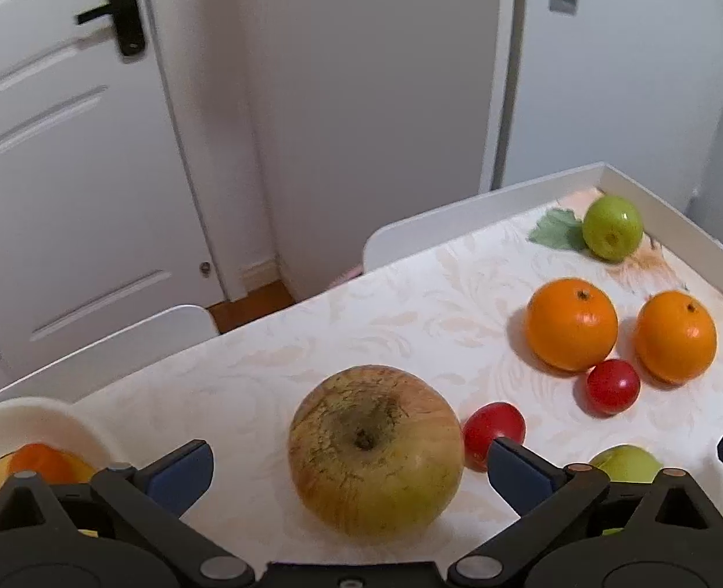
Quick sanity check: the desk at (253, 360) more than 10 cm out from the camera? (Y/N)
Y.
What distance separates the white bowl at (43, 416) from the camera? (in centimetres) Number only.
18.7
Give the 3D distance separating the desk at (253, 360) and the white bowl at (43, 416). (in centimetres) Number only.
13.2
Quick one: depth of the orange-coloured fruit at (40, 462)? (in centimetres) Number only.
16.3
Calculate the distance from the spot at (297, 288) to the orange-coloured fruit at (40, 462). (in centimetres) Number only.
112.7
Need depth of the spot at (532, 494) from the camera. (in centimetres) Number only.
10.3
